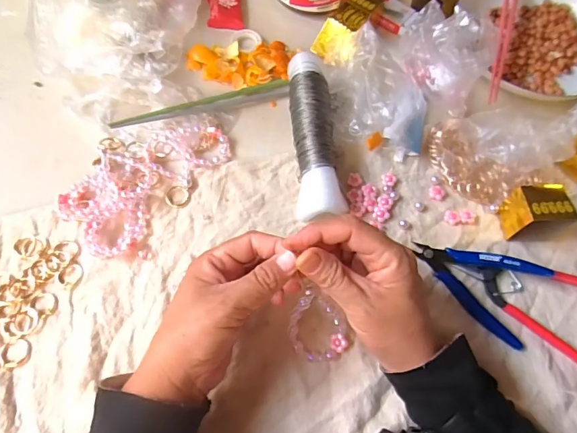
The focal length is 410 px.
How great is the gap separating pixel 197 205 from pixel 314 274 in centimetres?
16.8

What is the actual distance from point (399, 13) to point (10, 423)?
585 mm

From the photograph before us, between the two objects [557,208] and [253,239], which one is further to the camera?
[557,208]

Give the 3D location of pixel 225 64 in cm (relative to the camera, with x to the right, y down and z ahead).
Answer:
(-7.3, -17.5, 47.7)

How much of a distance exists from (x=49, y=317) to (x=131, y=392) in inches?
5.49

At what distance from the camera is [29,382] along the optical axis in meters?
0.331

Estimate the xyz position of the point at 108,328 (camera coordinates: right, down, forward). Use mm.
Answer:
(-153, 96, 350)

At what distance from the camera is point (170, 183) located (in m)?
0.411

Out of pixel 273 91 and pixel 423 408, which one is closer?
pixel 423 408

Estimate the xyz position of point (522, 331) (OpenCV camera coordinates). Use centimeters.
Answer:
(20.8, 10.2, 36.9)

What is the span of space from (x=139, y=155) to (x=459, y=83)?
0.342 meters

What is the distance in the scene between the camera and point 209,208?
0.405 m

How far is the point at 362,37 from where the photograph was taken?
420 mm

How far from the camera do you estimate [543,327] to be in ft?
1.224

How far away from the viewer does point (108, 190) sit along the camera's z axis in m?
0.390

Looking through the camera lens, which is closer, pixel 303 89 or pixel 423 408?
pixel 423 408

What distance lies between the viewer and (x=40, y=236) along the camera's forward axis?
0.381m

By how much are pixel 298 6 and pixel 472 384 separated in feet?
1.500

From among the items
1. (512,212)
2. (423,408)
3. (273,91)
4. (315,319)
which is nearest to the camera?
(423,408)

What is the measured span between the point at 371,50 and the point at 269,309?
269 millimetres

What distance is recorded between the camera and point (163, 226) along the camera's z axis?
0.394 m

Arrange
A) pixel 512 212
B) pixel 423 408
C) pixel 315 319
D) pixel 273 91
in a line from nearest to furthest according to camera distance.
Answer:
pixel 423 408
pixel 315 319
pixel 512 212
pixel 273 91

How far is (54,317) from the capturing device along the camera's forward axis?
1.164ft
